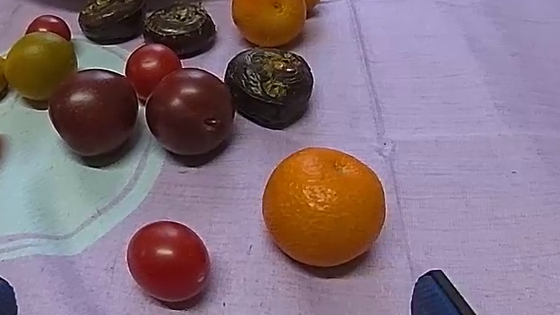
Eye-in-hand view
Accounting for perspective, the smaller of the large orange at (x=322, y=201) and the red tomato at (x=166, y=256) is the red tomato.
direction to move the red tomato at (x=166, y=256) to reach the large orange at (x=322, y=201), left or right: right
Along the image's vertical axis, the red tomato at (x=166, y=256) is displaced from the large orange at (x=322, y=201) in this direction: down.
